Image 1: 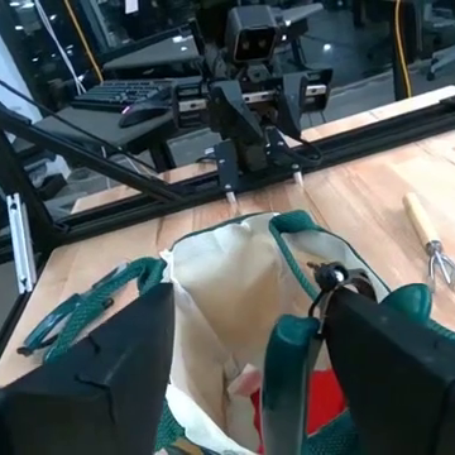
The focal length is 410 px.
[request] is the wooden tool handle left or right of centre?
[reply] Right
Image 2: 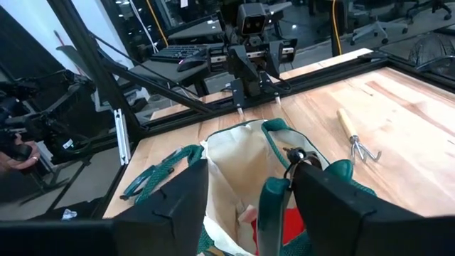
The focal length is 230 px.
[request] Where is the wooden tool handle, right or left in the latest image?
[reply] Right
